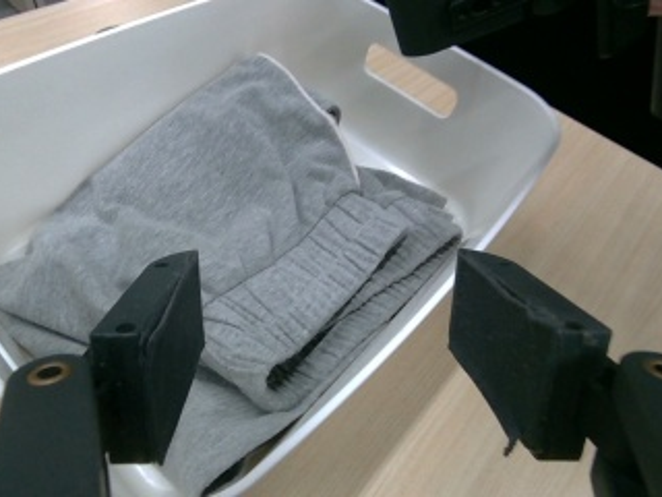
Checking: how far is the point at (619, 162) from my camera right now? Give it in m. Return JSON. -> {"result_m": 0.398}
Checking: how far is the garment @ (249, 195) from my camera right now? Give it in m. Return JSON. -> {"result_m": 0.259}
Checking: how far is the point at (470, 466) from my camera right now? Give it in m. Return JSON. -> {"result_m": 0.226}
